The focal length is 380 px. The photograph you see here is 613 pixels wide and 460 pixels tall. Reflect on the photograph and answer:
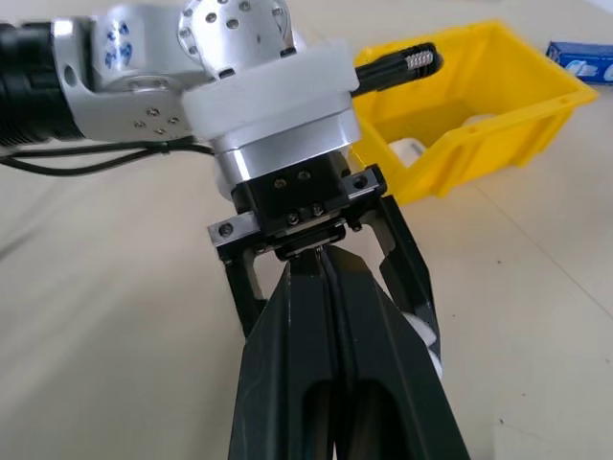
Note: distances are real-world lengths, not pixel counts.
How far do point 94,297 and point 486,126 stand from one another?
0.978ft

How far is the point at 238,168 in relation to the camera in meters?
0.12

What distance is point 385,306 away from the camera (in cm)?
6.9

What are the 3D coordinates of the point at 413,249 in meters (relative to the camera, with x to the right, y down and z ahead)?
(0.044, 0.008, 0.148)

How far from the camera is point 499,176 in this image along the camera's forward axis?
34.3 centimetres

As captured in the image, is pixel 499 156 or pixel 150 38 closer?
pixel 150 38

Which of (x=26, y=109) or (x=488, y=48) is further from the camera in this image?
(x=488, y=48)

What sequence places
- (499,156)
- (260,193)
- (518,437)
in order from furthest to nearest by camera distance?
(499,156)
(518,437)
(260,193)

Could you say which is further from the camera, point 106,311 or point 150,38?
point 106,311

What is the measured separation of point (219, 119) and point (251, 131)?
10 mm

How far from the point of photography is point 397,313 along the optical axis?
0.224 feet

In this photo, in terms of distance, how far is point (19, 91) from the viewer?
170mm

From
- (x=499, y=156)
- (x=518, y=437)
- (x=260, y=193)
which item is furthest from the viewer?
(x=499, y=156)

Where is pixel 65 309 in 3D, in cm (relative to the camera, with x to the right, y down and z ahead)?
(-15.5, 5.3, 24.9)

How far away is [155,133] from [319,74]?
4.61 inches

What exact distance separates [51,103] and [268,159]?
4.80 inches

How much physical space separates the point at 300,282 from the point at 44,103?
0.17m

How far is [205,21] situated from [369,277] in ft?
0.45

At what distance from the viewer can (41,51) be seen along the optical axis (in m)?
0.17

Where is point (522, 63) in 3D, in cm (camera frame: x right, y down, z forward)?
(20.5, -15.2, 34.5)

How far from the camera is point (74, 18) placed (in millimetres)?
174

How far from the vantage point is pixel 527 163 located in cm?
35.2

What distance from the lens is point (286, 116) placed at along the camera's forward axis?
117 millimetres
